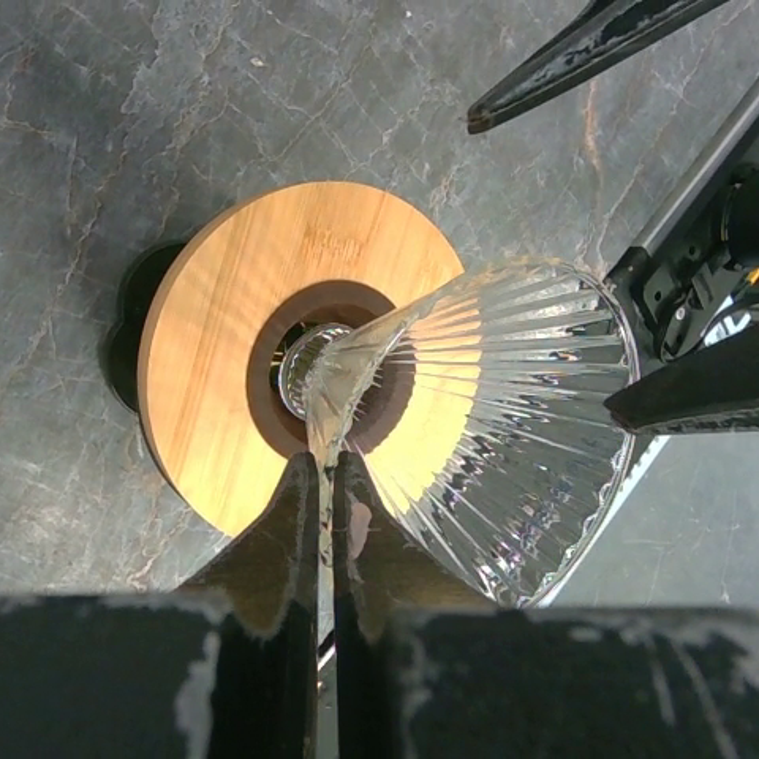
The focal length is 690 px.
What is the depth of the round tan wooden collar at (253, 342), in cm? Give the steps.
Real span ≈ 10.5 cm
Edges: (157, 458), (380, 191)
Apparent span = √((380 − 157)² + (458 − 191)²) = 348 px
Depth = focal length × real span ÷ apparent span = 690 × 10.5 ÷ 348 = 20.8 cm
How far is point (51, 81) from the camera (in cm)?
24.5
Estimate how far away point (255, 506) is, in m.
0.212
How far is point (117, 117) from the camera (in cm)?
25.9
